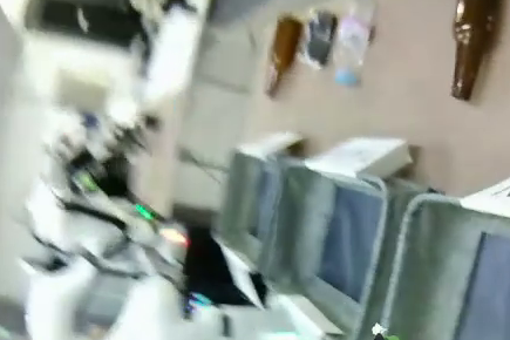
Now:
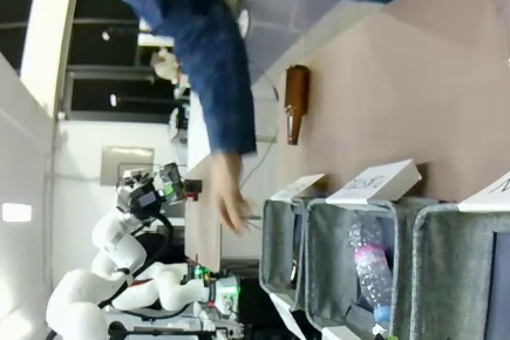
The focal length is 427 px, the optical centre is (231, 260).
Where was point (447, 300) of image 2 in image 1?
[423, 291]
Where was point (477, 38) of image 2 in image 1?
[499, 35]
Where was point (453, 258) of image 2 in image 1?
[436, 250]
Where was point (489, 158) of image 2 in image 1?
[488, 157]
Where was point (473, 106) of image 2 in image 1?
[480, 100]
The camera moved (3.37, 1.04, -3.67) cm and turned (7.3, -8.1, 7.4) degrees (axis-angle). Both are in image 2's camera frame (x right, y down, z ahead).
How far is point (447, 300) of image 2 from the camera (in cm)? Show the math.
Match in image 1: (423, 291)
Lens distortion: too large to triangulate
Depth by eye ≈ 41.2 cm
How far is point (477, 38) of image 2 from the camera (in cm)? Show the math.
Match in image 1: (499, 35)
Lens distortion: too large to triangulate
Depth by eye ≈ 38.5 cm
